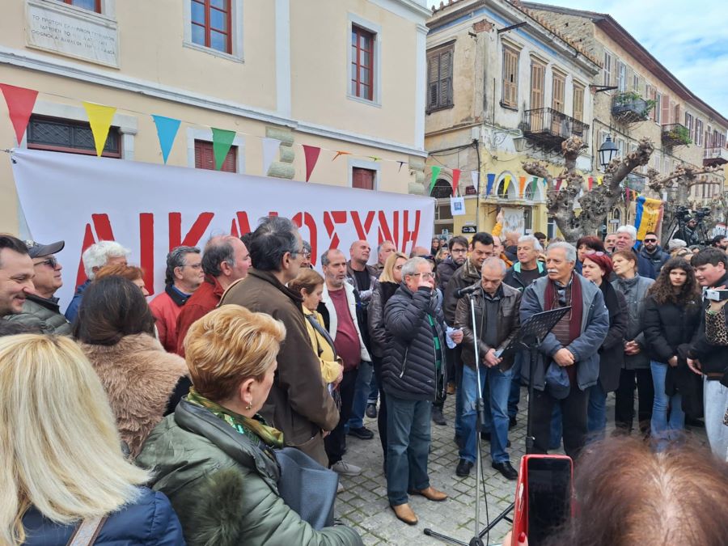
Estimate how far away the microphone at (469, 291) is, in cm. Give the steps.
Edge pixels: (455, 295), (479, 286)
Physical size parallel to the image plane ≈ 19.3 cm
Size in pixels = √((479 - 455)² + (295 - 286)²) = 26 px
Focal length ≈ 450 px
Depth = focal length · physical size / size in pixels = 450 · 19.3 / 26 = 334.0 cm
